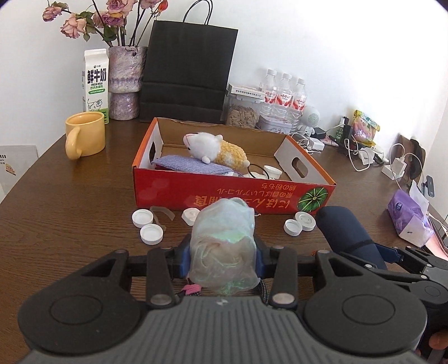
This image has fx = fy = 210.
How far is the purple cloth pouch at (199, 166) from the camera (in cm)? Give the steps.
Physical span ≈ 12.5 cm
Edge pixels: (155, 159), (230, 172)
Apparent span = √((230 − 155)² + (172 − 159)²) = 76 px
Distance = focal length × physical span / apparent span = 210 × 12.5 / 76 = 34.5 cm
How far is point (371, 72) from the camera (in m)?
0.678
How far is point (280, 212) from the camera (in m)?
0.343
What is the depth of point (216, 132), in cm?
47.7
